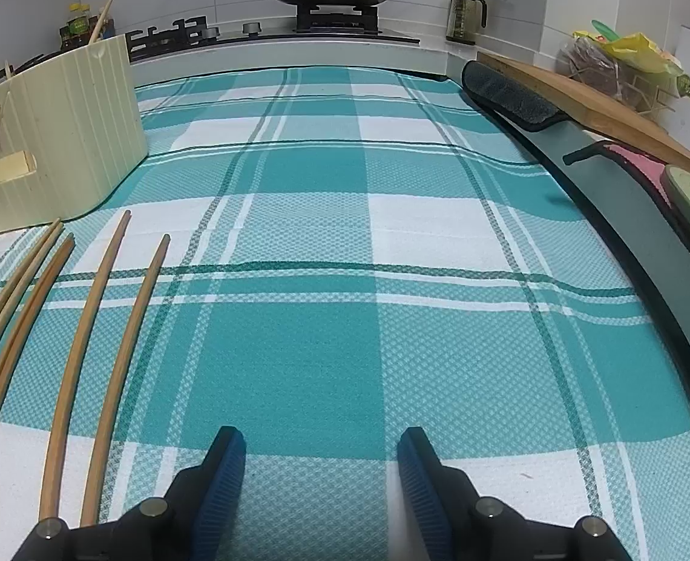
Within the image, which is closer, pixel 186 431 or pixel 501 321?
pixel 186 431

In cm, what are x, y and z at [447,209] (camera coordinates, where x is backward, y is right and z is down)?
(-23.1, 6.6, -4.7)

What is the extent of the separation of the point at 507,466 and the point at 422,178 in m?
0.20

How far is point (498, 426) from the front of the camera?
122mm

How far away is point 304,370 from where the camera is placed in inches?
5.44

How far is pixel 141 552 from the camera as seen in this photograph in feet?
0.17

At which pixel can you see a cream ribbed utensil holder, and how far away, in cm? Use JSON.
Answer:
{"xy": [54, 143], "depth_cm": 18.4}

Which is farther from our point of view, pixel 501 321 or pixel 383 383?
pixel 501 321

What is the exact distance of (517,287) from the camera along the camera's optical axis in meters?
0.18

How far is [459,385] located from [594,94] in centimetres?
44.7

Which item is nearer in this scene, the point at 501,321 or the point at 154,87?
the point at 501,321

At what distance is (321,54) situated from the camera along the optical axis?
1.828ft

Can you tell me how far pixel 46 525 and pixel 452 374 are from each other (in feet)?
0.47

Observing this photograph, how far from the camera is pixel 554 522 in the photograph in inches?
3.64

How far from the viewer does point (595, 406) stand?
0.13 m

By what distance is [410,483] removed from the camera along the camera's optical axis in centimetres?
9.8

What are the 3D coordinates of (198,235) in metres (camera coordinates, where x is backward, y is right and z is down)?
(-0.202, -0.083, -0.028)

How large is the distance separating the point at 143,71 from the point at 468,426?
735 mm
